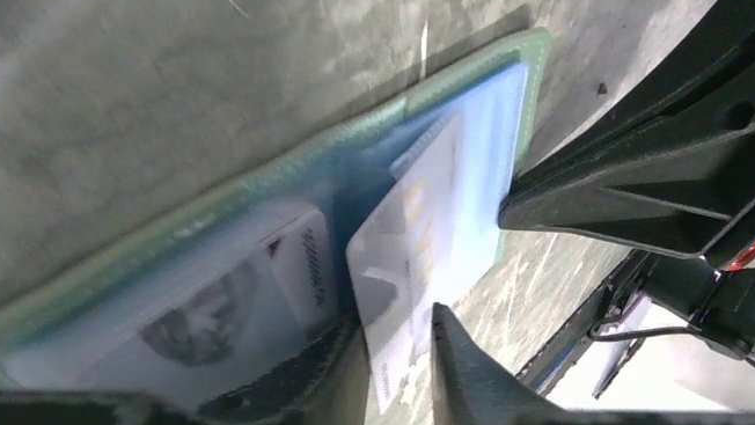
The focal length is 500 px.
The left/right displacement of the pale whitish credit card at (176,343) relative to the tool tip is 1.7 inches to the left.
